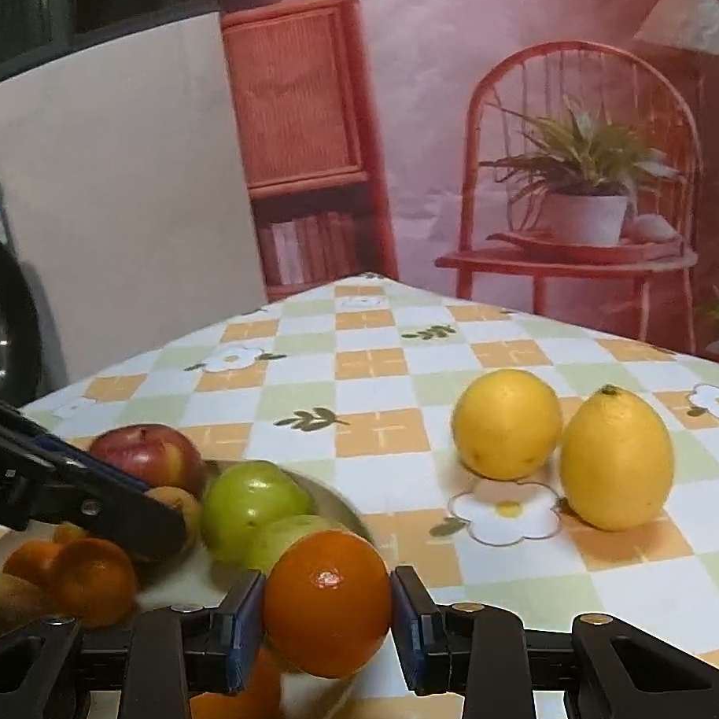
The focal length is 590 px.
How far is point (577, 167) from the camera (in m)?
0.761
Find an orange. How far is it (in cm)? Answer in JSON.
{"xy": [326, 599], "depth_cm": 12.9}
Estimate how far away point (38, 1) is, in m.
0.981
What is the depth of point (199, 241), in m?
1.151
